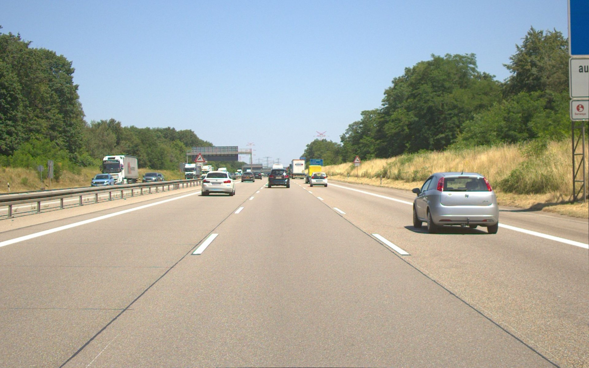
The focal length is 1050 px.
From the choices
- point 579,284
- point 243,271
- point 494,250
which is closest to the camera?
point 579,284

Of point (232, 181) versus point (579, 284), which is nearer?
point (579, 284)

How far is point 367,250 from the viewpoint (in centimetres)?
1969

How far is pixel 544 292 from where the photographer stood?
13232mm

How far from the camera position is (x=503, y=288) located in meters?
13.5

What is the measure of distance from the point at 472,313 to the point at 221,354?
11.8 feet

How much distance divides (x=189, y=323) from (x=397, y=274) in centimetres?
570

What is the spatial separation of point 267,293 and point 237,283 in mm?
1251

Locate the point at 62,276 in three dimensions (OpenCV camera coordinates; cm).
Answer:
(-322, 134, 1469)

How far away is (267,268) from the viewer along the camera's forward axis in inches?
644

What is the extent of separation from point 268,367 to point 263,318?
8.49 ft

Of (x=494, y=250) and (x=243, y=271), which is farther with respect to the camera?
(x=494, y=250)

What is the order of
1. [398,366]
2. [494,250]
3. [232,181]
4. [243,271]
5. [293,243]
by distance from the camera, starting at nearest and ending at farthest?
[398,366] < [243,271] < [494,250] < [293,243] < [232,181]

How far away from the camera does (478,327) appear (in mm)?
10230

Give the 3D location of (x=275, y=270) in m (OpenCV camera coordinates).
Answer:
(-0.27, 1.35, 15.84)

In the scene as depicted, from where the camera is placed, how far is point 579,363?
830cm

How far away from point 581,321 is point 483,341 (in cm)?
176

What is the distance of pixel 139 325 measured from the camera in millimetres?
10132

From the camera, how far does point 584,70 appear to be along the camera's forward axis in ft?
127

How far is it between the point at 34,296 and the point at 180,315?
7.69ft

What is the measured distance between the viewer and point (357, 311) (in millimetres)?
11253

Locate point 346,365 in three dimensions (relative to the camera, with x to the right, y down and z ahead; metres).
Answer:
(0.42, 1.43, 8.20)

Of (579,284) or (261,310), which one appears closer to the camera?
(261,310)
